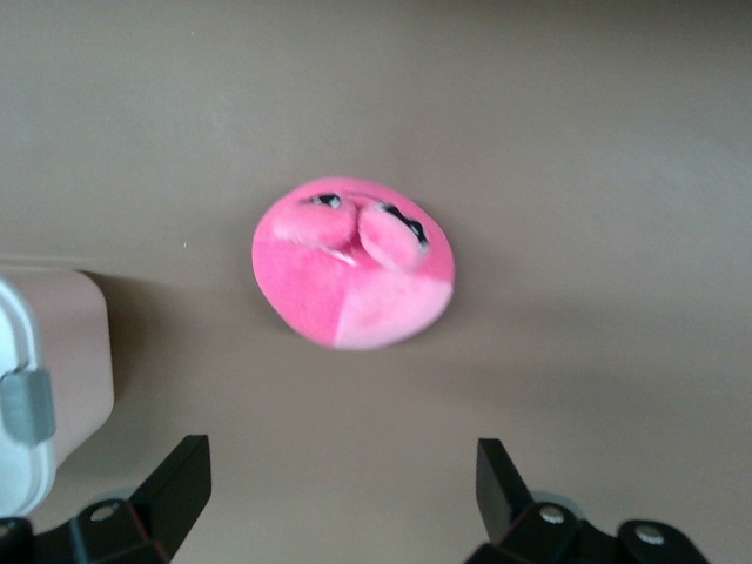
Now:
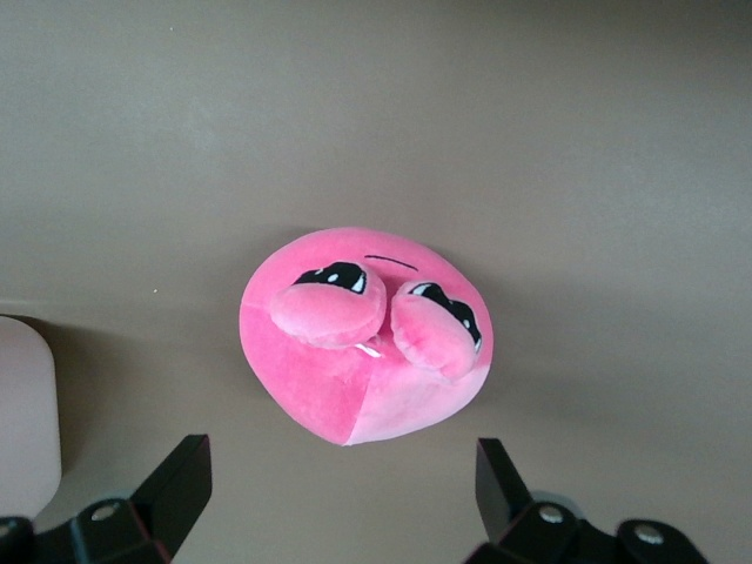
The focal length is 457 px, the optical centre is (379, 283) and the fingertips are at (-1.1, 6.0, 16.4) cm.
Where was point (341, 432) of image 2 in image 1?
[331, 330]
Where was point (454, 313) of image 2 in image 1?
[404, 222]
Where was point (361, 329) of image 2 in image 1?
[336, 232]
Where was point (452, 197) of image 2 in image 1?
[422, 157]
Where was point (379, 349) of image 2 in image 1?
[354, 257]
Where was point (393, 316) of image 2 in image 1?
[360, 225]
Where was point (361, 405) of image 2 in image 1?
[343, 301]
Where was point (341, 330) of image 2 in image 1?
[321, 231]
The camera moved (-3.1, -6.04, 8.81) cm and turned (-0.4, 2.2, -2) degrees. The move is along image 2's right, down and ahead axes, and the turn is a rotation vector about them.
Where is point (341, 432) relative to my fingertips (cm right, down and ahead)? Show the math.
Match in image 1: (331, 330)
Lens distortion: small
With the camera's turn undone = (331, 330) rotated by (0.4, -2.2, 2) degrees = (312, 325)
Disparity in y = 325 - 432 = -107 px
Pixels from centre = 325 - 283 = 42 px
Depth = (focal length * move down - pixels from centre * move ahead) / disparity = (457 * (-6.04) - 42 * 8.81) / (-107) = (-2760.28 - 370.02) / (-107) = -3130.3 / (-107) = 29.3 cm
Right of the camera = (x - centre x) * depth / focal length = (341 - 379) * 29.3 / 457 = -2.4 cm
Down from the camera = (y - centre y) * depth / focal length = (432 - 283) * 29.3 / 457 = 9.6 cm
Offset = (right, down, depth) - fingertips = (-2.4, 9.6, 29.3) - (-1.1, 6.0, 16.4) = (-1.3, 3.6, 12.9) cm
Would the fingertips close on that exact spot? no
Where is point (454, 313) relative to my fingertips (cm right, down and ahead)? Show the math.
Match in image 1: (404, 222)
Lens distortion: small
With the camera's turn undone = (404, 222) rotated by (0.4, -2.2, 2) degrees = (389, 219)
Disparity in y = 219 - 313 = -94 px
Pixels from centre = 219 - 283 = -64 px
Depth = (focal length * move down - pixels from centre * move ahead) / disparity = (457 * (-6.04) - (-64) * 8.81) / (-94) = (-2760.28 - (-563.84)) / (-94) = -2196.44 / (-94) = 23.4 cm
Right of the camera = (x - centre x) * depth / focal length = (454 - 379) * 23.4 / 457 = 3.8 cm
Down from the camera = (y - centre y) * depth / focal length = (313 - 283) * 23.4 / 457 = 1.5 cm
Offset = (right, down, depth) - fingertips = (3.8, 1.5, 23.4) - (-1.1, 6.0, 16.4) = (4.9, -4.5, 7.0) cm
Would the fingertips close on that exact spot? no
